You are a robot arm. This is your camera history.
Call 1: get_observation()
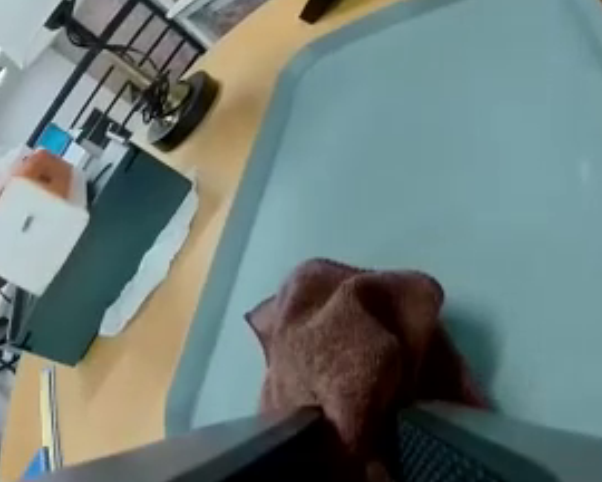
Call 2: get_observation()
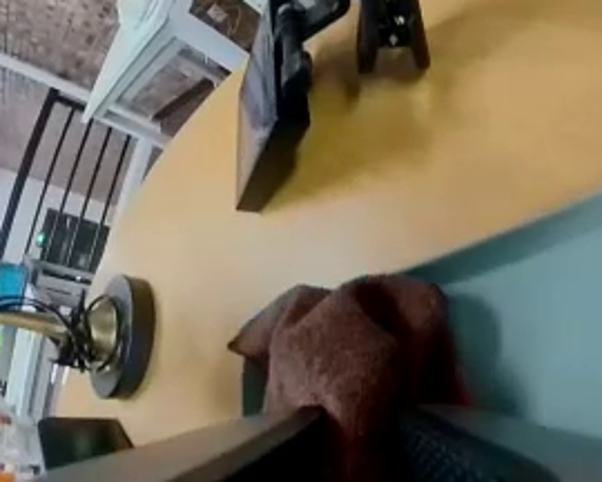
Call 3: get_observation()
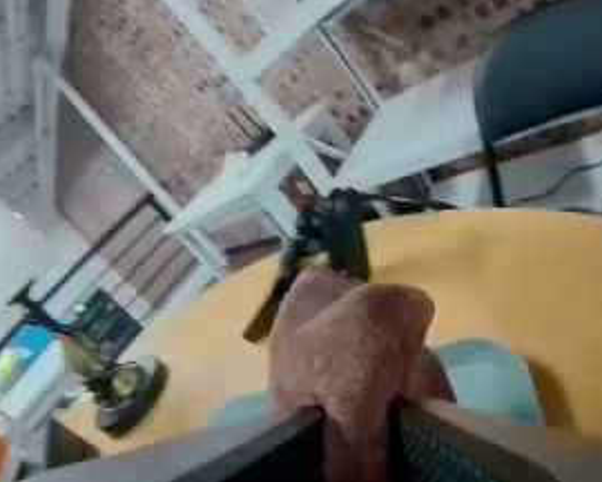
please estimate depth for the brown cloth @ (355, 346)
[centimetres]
12.5

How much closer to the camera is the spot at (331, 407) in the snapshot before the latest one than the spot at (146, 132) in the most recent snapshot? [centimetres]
226.0

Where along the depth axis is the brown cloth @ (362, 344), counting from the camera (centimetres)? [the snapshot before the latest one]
11.3

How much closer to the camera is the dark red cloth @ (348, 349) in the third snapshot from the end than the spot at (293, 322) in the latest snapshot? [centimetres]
2.9

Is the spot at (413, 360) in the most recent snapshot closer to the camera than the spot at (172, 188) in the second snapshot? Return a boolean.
True

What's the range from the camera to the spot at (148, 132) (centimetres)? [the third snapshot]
236.0

